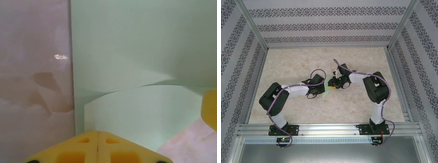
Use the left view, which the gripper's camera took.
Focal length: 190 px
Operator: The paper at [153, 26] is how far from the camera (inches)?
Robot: About 4.3 inches
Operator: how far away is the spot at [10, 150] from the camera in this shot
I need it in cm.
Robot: About 8.7 centimeters
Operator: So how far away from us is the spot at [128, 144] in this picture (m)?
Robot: About 0.078 meters
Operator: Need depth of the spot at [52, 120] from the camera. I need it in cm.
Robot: About 9.3 centimeters
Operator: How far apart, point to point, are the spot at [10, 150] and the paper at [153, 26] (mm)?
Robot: About 99 millimeters
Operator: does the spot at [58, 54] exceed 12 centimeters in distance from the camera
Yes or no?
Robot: No
